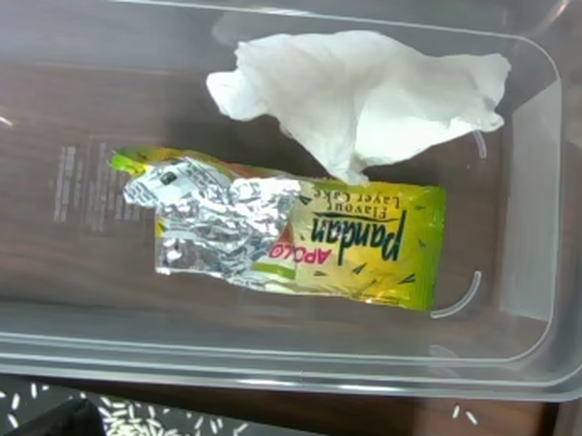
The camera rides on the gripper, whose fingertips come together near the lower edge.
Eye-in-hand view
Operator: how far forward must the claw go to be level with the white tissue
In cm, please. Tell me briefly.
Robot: Roughly 13.7 cm ahead of the tips.
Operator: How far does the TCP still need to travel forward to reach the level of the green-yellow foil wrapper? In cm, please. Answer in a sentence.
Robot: I'd say 14.3 cm.
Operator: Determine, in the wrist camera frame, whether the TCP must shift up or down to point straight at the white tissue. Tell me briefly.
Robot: Needs to go up.
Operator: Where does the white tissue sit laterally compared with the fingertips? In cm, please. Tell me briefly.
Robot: From here, 0.3 cm to the right.
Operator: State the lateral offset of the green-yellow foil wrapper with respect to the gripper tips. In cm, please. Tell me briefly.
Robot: 0.3 cm to the left, roughly.
